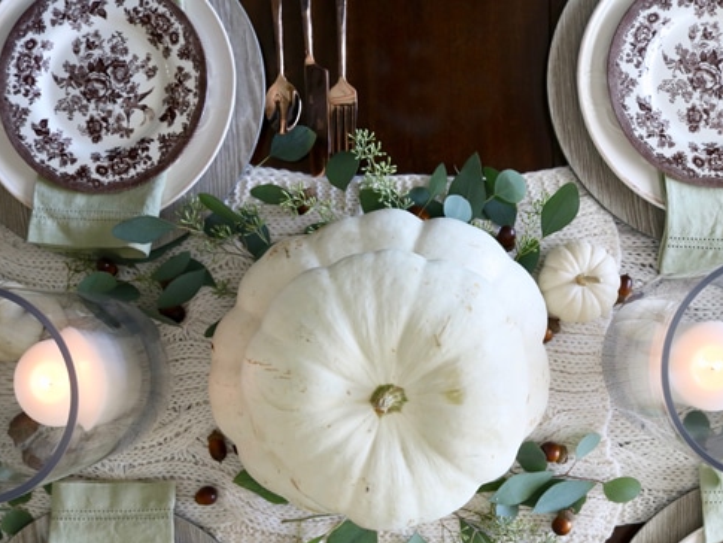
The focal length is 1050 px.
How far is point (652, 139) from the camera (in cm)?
109.4
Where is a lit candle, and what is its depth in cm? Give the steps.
Position in the image: (91, 379)
Edges: (14, 385), (133, 373)
Size in the image = √((133 − 14)² + (385 − 373)²) = 120 px
Real size ≈ 11.4 cm
Distance from the camera = focal length × real size ÷ size in the image = 1050 × 11.4 ÷ 120 = 99.8 cm
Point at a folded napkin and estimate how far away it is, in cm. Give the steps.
Position in the image: (91, 217)
Edges: (30, 223), (160, 209)
Size in the image = √((160 − 30)² + (223 − 209)²) = 131 px
Real size ≈ 13.6 cm
Distance from the camera = focal length × real size ÷ size in the image = 1050 × 13.6 ÷ 131 = 109.0 cm
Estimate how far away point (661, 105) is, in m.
1.104
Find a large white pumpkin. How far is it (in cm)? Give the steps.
Position in the image: (380, 366)
Edges: (213, 413), (544, 321)
Size in the image = √((544 − 213)² + (413 − 321)²) = 344 px
Real size ≈ 28.5 cm
Distance from the camera = focal length × real size ÷ size in the image = 1050 × 28.5 ÷ 344 = 87.0 cm
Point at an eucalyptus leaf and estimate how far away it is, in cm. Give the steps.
Position in the image: (142, 228)
Edges: (111, 231), (176, 226)
Size in the image = √((176 − 111)² + (231 − 226)²) = 65 px
Real size ≈ 6.7 cm
Distance from the camera = focal length × real size ÷ size in the image = 1050 × 6.7 ÷ 65 = 108.2 cm
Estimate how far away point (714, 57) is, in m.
1.106
